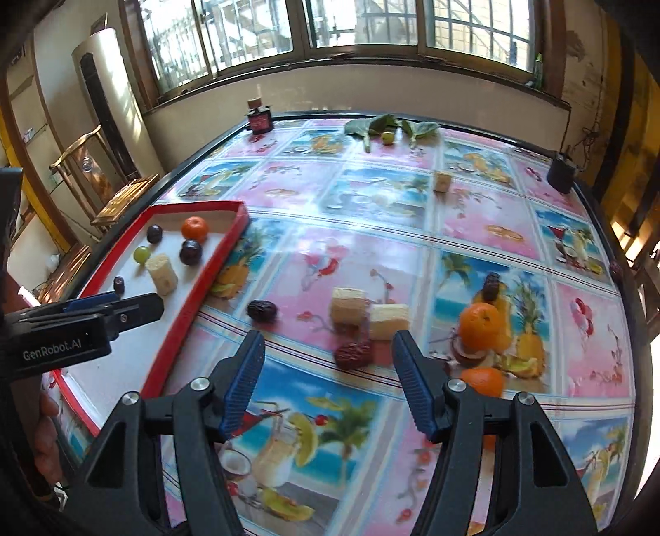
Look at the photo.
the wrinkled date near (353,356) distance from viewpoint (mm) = 166
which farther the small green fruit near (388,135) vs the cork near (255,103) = cork
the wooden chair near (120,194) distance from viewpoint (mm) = 1151
